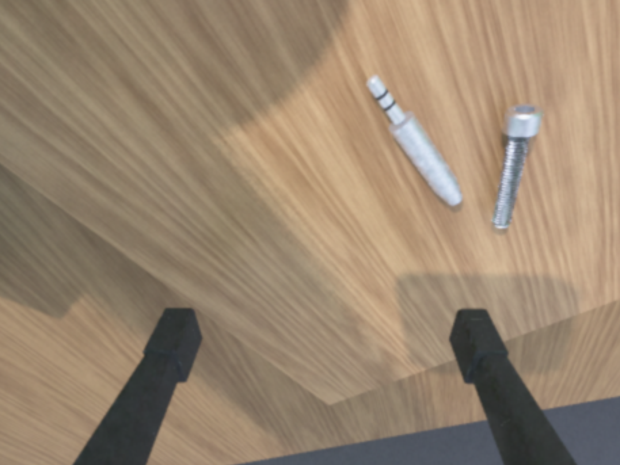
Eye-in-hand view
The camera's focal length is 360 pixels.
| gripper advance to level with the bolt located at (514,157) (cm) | 1.1 |
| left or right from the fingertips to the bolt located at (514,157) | right |
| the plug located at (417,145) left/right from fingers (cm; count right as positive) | 2.5 |
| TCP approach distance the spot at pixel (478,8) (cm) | 1.4 |
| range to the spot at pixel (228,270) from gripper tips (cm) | 4.1 |
